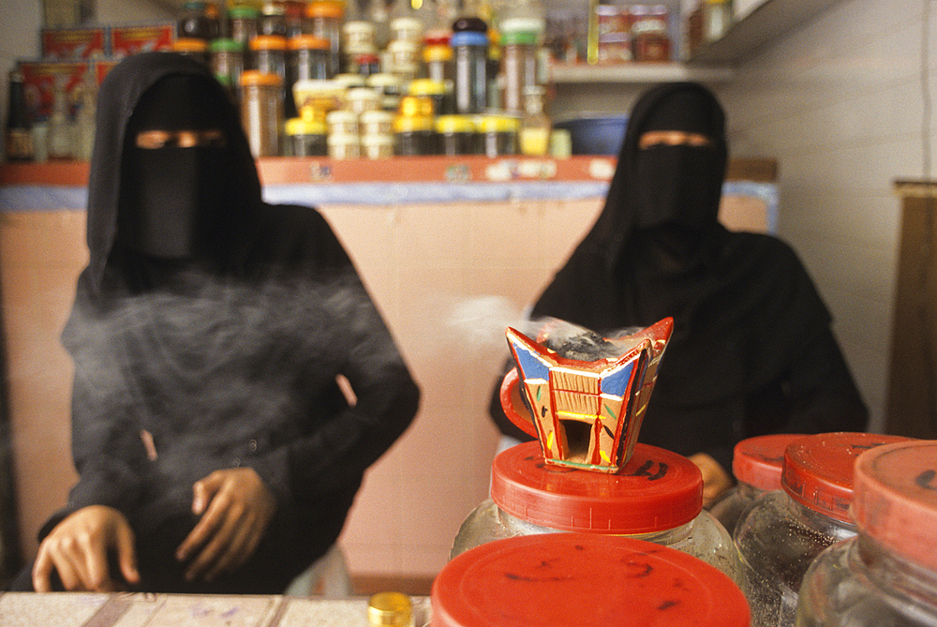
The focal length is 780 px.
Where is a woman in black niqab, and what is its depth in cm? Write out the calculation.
Location: (210, 356)
Endpoints: (184, 56), (229, 592)
Span in pixels = √((229 - 184)² + (592 - 56)²) = 538 px
Real span ≈ 69.1 cm
Depth = focal length · real span / span in pixels = 780 · 69.1 / 538 = 100.2 cm
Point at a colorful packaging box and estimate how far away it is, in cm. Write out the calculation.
Location: (51, 82)
Endpoints: (25, 96), (91, 65)
Span in pixels = √((91 - 25)² + (96 - 65)²) = 73 px
Real span ≈ 14.0 cm
Depth = focal length · real span / span in pixels = 780 · 14.0 / 73 = 149.6 cm
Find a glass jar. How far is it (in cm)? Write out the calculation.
Location: (601, 503)
Endpoints: (491, 495), (727, 531)
Span in pixels = √((727 - 491)² + (531 - 495)²) = 239 px
Real span ≈ 14.7 cm
Depth = focal length · real span / span in pixels = 780 · 14.7 / 239 = 48.0 cm
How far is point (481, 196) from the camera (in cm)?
151.8
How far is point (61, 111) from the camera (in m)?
1.53
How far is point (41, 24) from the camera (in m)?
1.51
